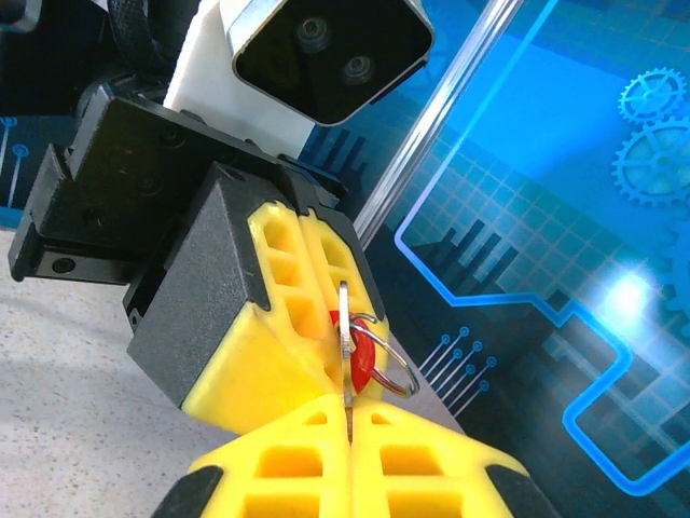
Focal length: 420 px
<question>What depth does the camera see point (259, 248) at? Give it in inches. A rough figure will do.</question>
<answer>Around 4 in.</answer>
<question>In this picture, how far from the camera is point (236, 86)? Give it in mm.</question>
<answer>Maybe 132 mm.</answer>
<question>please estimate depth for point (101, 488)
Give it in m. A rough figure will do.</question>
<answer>0.38 m, roughly.</answer>
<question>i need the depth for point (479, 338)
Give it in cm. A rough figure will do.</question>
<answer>About 74 cm from the camera.</answer>
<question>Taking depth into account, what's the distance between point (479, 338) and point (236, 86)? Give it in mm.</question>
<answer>roughly 695 mm</answer>
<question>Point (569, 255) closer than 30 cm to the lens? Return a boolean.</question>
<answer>false</answer>
